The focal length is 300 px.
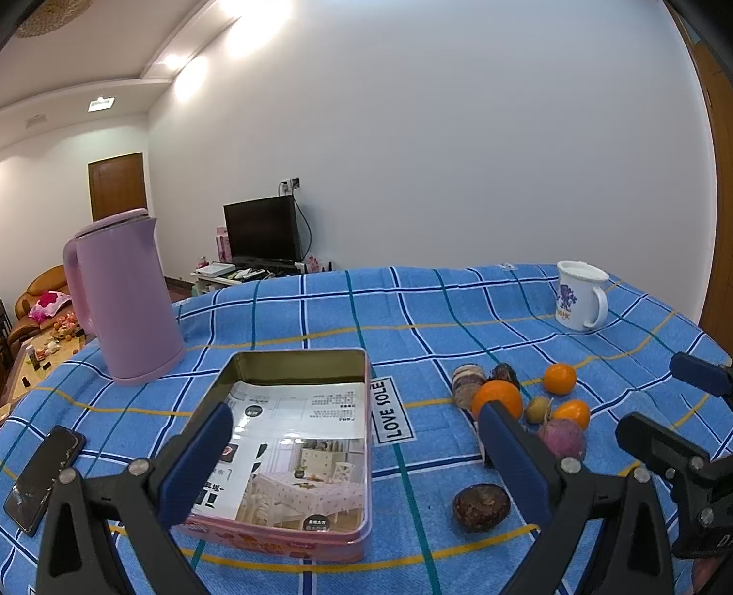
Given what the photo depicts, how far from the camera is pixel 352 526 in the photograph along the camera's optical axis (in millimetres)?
156

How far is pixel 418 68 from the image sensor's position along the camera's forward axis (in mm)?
1167

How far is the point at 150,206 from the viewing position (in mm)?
3234

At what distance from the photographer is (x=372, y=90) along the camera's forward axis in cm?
133.4

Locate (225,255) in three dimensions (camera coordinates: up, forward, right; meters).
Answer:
(0.377, 2.320, -1.205)

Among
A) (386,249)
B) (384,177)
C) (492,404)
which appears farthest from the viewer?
(386,249)

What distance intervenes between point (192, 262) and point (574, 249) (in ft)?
11.31

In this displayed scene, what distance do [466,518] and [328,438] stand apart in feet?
0.46

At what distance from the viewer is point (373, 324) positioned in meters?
0.43

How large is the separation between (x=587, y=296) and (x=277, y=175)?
1974mm

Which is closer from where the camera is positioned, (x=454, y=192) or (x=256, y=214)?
(x=454, y=192)

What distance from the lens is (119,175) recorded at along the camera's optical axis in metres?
2.73

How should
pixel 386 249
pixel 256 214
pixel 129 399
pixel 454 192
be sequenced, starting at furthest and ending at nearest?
pixel 256 214, pixel 386 249, pixel 454 192, pixel 129 399

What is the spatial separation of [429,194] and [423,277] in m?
1.05

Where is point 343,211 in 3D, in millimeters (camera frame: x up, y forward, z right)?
(508, 1698, -131)

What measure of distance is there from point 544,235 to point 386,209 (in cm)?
82.8

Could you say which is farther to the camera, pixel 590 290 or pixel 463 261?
pixel 463 261

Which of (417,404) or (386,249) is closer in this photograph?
(417,404)

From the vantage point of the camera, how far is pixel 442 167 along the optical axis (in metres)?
1.32

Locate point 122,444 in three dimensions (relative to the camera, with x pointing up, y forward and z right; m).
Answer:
(-0.147, 0.197, -0.251)

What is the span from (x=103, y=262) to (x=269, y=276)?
5.345 ft

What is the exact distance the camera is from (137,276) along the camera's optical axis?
0.963 ft

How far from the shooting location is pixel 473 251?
1374 mm
